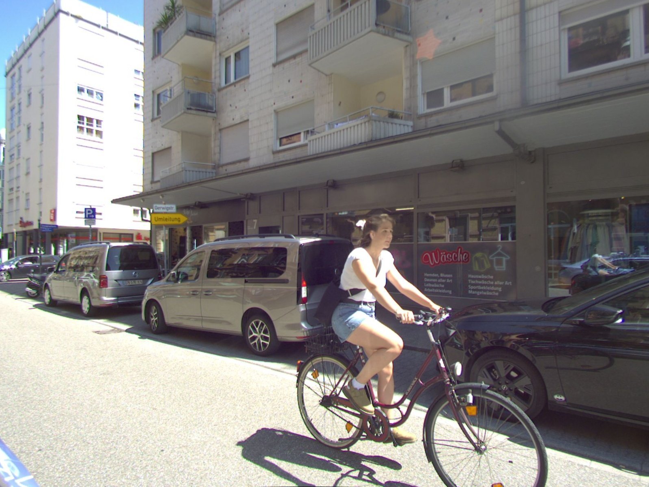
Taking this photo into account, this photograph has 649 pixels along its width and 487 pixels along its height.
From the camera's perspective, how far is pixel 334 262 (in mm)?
2980

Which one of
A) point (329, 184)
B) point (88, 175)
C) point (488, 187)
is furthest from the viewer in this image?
point (88, 175)

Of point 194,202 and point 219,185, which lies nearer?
point 219,185

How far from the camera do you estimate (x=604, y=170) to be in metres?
7.64

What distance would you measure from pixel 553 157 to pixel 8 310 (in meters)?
14.3

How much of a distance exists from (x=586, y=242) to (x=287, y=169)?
6.77m

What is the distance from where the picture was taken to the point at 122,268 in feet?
31.6

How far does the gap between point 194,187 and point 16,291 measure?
34.8 feet

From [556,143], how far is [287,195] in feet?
24.8

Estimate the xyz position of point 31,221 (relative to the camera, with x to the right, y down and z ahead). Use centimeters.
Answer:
(-2309, -168, 3110)

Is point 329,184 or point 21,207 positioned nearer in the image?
point 329,184

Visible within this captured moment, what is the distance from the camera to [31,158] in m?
31.5

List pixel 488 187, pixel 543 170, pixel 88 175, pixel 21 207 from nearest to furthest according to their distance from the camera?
pixel 543 170 → pixel 488 187 → pixel 88 175 → pixel 21 207

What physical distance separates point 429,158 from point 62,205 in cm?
2699

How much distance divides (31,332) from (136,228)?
24946mm

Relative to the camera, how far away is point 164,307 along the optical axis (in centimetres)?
763

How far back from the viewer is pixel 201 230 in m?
20.1

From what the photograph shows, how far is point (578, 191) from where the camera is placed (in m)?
7.86

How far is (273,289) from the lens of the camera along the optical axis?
583 cm

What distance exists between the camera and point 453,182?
947 cm

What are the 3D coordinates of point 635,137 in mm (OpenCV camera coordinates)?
(5501, -1825, 7324)

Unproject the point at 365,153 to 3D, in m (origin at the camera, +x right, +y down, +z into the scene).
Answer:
(0.90, -1.94, 9.02)

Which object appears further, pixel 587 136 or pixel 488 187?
pixel 488 187
